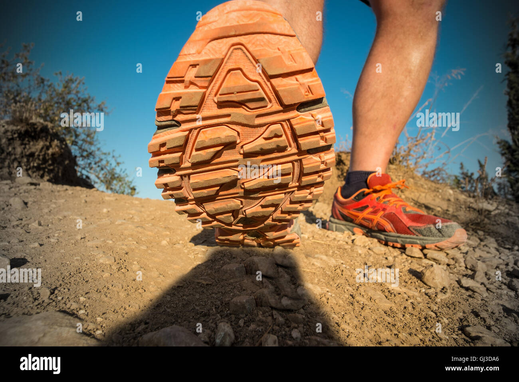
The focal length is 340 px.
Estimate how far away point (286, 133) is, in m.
0.44
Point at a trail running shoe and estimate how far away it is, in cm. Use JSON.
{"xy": [392, 218], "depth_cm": 66.4}
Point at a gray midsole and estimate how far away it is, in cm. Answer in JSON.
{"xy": [380, 233], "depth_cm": 68.0}
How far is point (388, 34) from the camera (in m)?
0.65
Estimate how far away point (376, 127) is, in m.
0.68
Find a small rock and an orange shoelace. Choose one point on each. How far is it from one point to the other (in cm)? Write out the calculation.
Small rock: pixel (171, 338), depth ≈ 35.2 cm
Orange shoelace: pixel (389, 191), depth ≈ 68.9 cm
Offset in the image plane ≈ 38.8 cm
Depth offset = 68.9 − 35.2 = 33.7 cm
Distance = √(offset in the image plane² + depth offset²) = √(38.8² + 33.7²) = 51.4 cm
